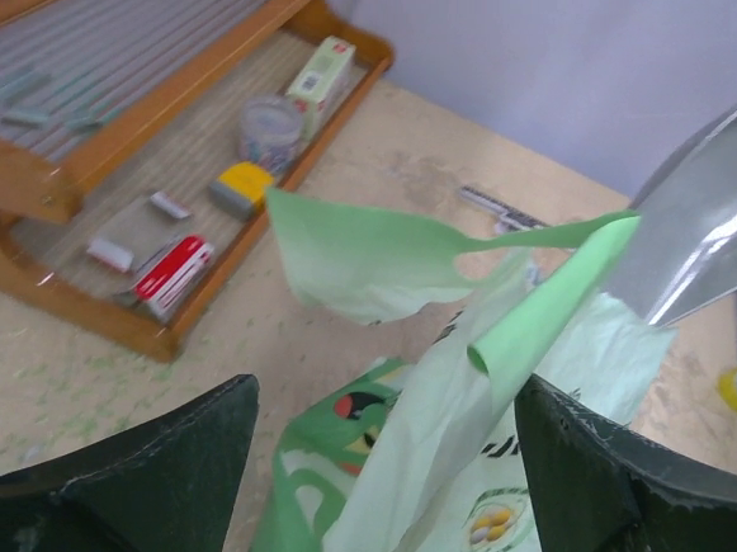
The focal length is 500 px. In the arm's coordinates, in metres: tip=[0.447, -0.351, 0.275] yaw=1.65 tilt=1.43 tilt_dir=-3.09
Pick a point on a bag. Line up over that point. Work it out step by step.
Bag: pixel (433, 525)
Going straight down, the gripper lands at: (332, 496)
Offset right in the picture ≈ 0.030 m
Offset up in the picture ≈ -0.029 m
Picture right, in the arm's axes = (cos(yaw), sin(yaw)) = (cos(1.65), sin(1.65)) = (-0.079, 0.997)
Picture up, in the arm's axes = (-sin(yaw), cos(yaw)) = (-0.997, -0.079)
Move = offset right * picture right + offset up * picture up = 0.030 * (-0.079, 0.997) + (-0.029) * (-0.997, -0.079) = (0.027, 0.032) m
Goal = tip + move = (0.447, -0.351) + (0.027, 0.032) = (0.474, -0.319) m
Length of the move = sqrt(0.027^2 + 0.032^2) = 0.042 m
Lined up already (within 0.02 m)? 0.042 >= 0.02, so no
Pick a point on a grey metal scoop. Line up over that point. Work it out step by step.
Grey metal scoop: pixel (726, 206)
Going straight down, the gripper lands at: (332, 496)
Offset right in the picture ≈ 0.163 m
Offset up in the picture ≈ 0.107 m
Picture right, in the arm's axes = (cos(yaw), sin(yaw)) = (cos(1.65), sin(1.65)) = (-0.079, 0.997)
Picture up, in the arm's axes = (-sin(yaw), cos(yaw)) = (-0.997, -0.079)
Move = offset right * picture right + offset up * picture up = 0.163 * (-0.079, 0.997) + 0.107 * (-0.997, -0.079) = (-0.120, 0.154) m
Goal = tip + move = (0.447, -0.351) + (-0.120, 0.154) = (0.327, -0.197) m
Length of the move = sqrt((-0.120)^2 + 0.154^2) = 0.195 m
Lined up already (within 0.02 m)? 0.195 >= 0.02, so no
